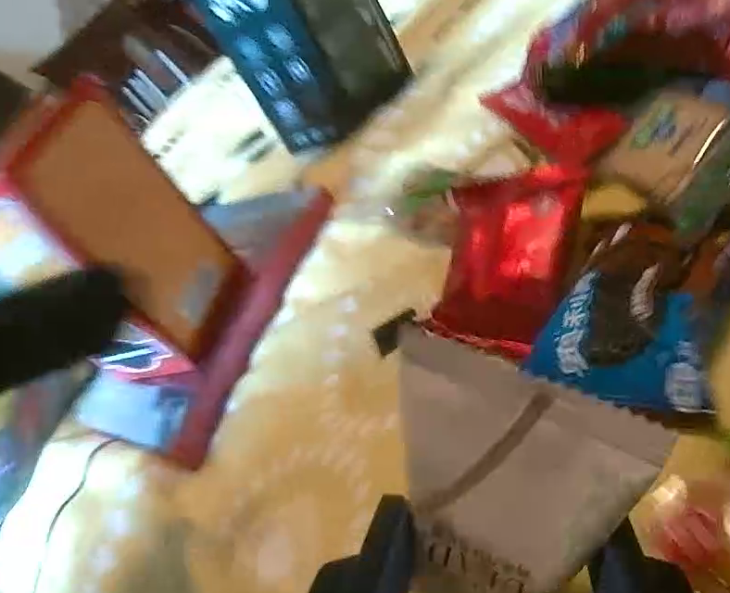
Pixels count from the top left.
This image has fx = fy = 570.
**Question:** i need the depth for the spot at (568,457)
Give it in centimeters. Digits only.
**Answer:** 8.8

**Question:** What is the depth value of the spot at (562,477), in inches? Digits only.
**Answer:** 3.5

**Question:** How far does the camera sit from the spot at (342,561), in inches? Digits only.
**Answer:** 3.7

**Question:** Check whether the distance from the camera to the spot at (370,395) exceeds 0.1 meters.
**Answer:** yes

